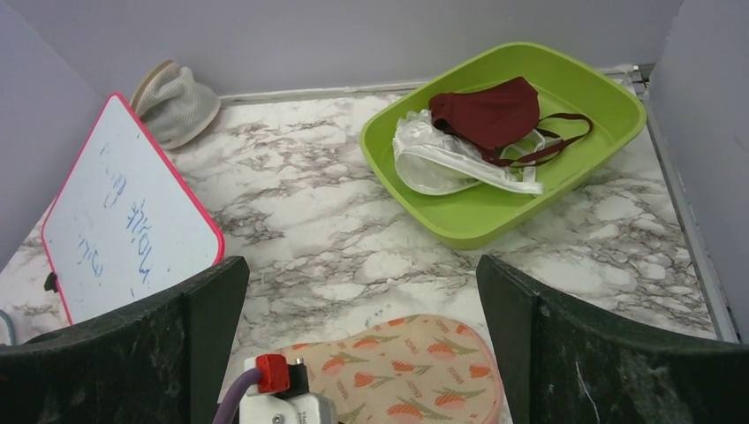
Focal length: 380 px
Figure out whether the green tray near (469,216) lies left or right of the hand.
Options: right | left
right
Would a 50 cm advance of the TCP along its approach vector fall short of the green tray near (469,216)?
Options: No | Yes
No
